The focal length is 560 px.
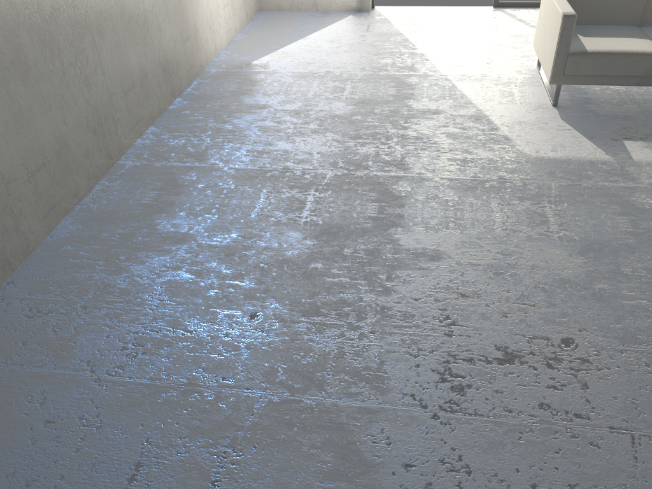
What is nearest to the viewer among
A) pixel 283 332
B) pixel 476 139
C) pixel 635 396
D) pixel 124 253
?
pixel 635 396

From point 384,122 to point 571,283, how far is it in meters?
1.76

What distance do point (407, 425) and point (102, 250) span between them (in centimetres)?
166

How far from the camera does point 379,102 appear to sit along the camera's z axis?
396 cm

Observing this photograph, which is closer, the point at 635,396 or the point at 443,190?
the point at 635,396

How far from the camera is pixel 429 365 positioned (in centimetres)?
203

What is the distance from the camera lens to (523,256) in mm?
2517

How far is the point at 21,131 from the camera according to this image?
8.36 feet

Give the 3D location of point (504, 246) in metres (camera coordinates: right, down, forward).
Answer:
(0.82, 0.01, 2.58)

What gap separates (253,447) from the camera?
1.79 metres

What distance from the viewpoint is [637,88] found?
398 cm

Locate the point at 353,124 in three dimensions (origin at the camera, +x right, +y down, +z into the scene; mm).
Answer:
(181, -783, 3683)

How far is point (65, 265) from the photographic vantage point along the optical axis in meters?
2.58

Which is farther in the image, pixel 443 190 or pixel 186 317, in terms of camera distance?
pixel 443 190

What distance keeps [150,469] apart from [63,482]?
26 centimetres

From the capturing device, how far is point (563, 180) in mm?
3023

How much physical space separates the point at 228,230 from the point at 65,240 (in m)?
0.79

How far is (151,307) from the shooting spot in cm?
234

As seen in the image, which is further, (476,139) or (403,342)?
(476,139)

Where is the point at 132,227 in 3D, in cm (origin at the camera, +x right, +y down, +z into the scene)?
(-97, -8, 281)

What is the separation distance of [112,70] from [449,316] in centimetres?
239

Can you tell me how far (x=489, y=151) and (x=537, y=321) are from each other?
1419 millimetres

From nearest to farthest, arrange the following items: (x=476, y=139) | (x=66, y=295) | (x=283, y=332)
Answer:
(x=283, y=332) < (x=66, y=295) < (x=476, y=139)
